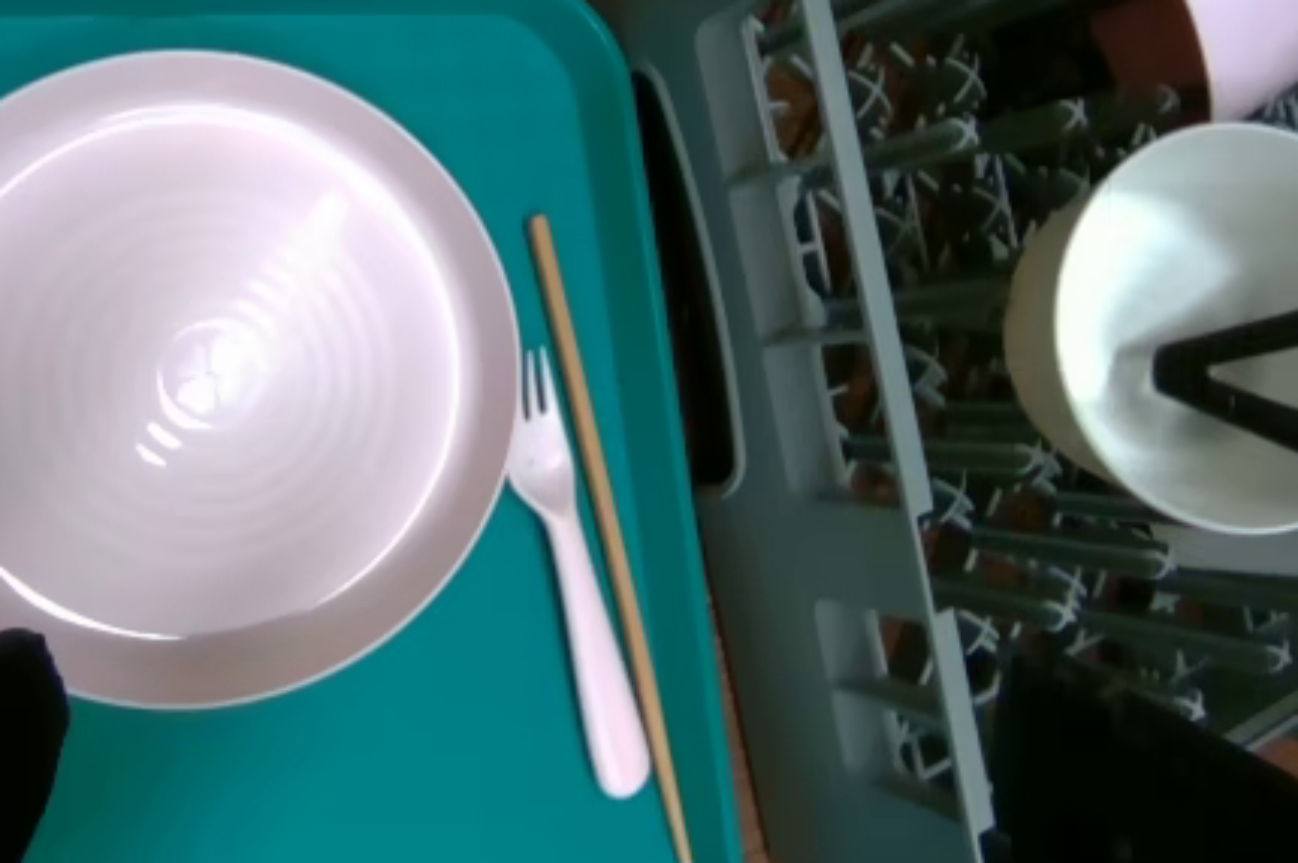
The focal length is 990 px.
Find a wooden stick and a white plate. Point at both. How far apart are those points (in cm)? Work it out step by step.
Wooden stick: pixel (538, 224), depth ≈ 33.7 cm
White plate: pixel (182, 351), depth ≈ 29.0 cm
Gap in the image plane ≈ 11.4 cm
Depth gap = 33.7 − 29.0 = 4.7 cm
Total distance = √(gap in the image plane² + depth gap²) = √(11.4² + 4.7²) = 12.3 cm
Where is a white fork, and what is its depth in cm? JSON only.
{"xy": [538, 451], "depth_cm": 33.0}
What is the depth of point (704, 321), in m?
0.337
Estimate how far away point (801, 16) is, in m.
0.271
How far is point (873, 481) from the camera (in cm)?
30.1
